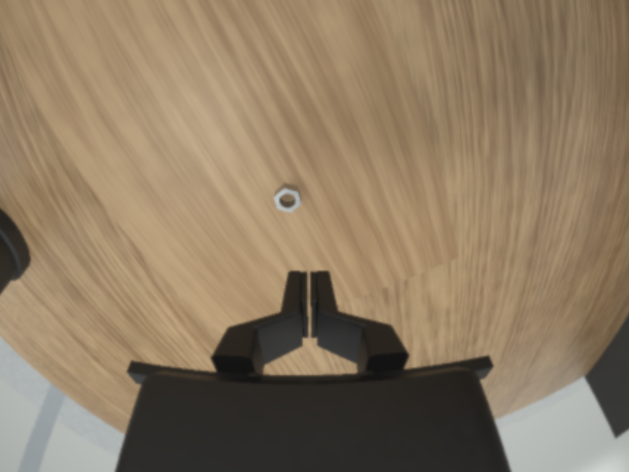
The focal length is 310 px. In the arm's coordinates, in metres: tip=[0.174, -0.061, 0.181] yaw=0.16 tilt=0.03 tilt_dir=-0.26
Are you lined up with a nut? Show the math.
Nut: pixel (287, 203)
Spot straight below the gripper: (304, 191)
Gap right in the picture: about -0.011 m
Gap up in the picture: about -0.007 m
Picture right, in the arm's axes = (cos(yaw), sin(yaw)) = (cos(0.16), sin(0.16)) = (0.987, 0.159)
Picture up, in the arm's axes = (-sin(yaw), cos(yaw)) = (-0.159, 0.987)
Move = gap right * picture right + gap up * picture up = -0.011 * (0.987, 0.159) + (-0.007) * (-0.159, 0.987) = (-0.010, -0.009) m
New position = tip + move = (0.174, -0.061) + (-0.010, -0.009) = (0.164, -0.070) m
Length of the move = sqrt((-0.010)^2 + (-0.009)^2) = 0.013 m
Lined up (within 0.02 m)? 0.013 < 0.02, so yes
